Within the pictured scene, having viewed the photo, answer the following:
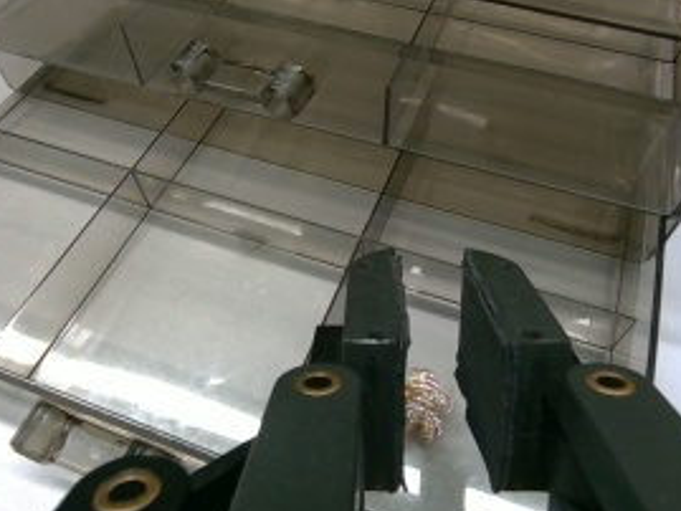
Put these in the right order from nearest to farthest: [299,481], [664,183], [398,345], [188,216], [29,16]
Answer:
[299,481]
[398,345]
[664,183]
[29,16]
[188,216]

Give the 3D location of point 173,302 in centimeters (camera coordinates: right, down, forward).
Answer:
(-4.8, 1.3, 16.1)

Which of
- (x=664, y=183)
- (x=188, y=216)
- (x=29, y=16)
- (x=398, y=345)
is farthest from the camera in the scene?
(x=188, y=216)

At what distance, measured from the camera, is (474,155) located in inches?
5.14

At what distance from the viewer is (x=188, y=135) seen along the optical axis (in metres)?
0.198

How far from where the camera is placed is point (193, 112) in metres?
0.201

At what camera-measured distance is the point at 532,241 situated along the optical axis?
16.9 centimetres

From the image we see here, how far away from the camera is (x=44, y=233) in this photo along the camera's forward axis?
17.7 centimetres

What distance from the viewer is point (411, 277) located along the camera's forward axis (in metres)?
0.163

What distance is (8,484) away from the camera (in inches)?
5.27

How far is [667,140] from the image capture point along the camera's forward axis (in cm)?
10.9

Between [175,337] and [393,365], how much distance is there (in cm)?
9.5

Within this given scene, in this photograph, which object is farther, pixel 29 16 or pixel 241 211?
pixel 241 211

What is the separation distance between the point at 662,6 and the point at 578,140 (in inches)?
1.20

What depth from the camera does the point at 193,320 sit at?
0.157 m

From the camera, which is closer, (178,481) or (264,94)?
(178,481)

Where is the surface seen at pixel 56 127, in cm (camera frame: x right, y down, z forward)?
(-10.2, -4.6, 20.5)

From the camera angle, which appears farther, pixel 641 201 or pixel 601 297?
pixel 601 297

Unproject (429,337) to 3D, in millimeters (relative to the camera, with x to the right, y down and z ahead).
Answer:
(25, 23, 151)

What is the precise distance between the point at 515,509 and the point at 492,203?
0.305 ft

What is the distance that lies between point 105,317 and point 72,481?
44 millimetres

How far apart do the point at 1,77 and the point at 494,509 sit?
9.16 inches

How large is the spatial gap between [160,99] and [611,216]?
0.541 feet
